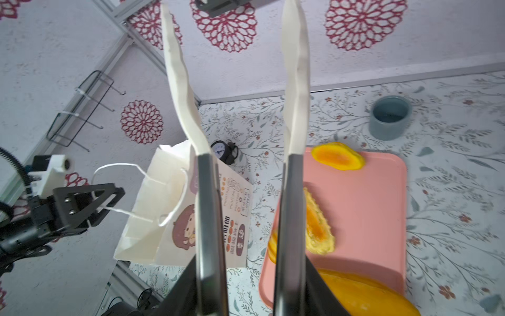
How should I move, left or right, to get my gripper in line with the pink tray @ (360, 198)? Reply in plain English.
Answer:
Right, as far as I can tell.
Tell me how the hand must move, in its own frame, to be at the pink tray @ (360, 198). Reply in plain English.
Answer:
Shift 25.7 centimetres to the right, 18.2 centimetres down and 25.7 centimetres forward.
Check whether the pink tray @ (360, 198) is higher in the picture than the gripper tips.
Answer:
Yes.
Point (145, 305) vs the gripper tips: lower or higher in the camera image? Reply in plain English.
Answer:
Point (145, 305) is lower in the camera image.
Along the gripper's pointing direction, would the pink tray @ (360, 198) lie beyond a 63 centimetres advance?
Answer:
no
